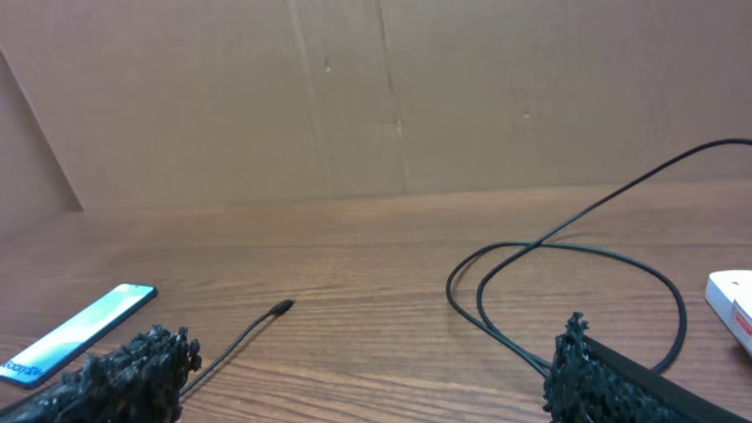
Prompt: How far to go forward till I'm level with the white adapter?
A: 30.5 cm
B: 18.8 cm
Response: B

Prompt: Left of the end effector or right of it, where's the white adapter?
A: right
B: left
Response: A

